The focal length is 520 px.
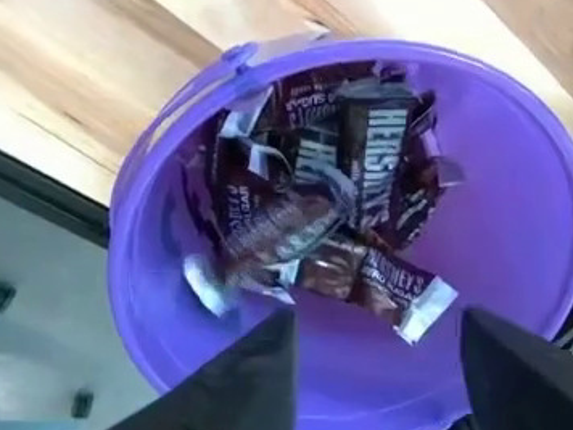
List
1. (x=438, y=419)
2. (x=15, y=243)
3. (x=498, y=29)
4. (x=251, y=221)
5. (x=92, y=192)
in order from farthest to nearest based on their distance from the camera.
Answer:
(x=15, y=243), (x=92, y=192), (x=498, y=29), (x=251, y=221), (x=438, y=419)

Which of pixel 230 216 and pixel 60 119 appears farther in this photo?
pixel 60 119

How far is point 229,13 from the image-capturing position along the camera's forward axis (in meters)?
0.227

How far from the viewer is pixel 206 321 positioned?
0.683 ft

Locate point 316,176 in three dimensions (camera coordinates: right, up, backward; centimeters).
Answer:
(1.2, 1.5, -20.9)

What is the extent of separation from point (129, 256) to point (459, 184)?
0.483ft

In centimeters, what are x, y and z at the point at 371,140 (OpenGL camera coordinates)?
(3.3, 2.8, -19.8)

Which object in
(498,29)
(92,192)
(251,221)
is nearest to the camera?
(251,221)

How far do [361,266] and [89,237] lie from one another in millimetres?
142

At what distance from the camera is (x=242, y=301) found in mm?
233

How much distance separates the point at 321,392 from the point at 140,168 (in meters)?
0.119

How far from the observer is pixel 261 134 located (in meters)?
0.201

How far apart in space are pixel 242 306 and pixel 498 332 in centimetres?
15.6

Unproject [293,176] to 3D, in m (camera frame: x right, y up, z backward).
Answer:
(0.003, 0.015, -0.210)

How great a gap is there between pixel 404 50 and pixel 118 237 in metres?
0.086

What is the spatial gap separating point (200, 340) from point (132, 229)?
6.6 centimetres

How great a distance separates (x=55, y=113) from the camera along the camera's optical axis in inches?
9.52

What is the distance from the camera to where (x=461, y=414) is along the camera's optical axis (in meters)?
0.188

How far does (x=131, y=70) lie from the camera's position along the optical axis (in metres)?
0.236

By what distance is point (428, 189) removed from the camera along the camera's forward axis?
0.762 feet

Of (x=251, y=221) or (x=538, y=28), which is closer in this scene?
(x=251, y=221)

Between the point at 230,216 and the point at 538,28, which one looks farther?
the point at 538,28

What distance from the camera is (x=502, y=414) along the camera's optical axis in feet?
0.265
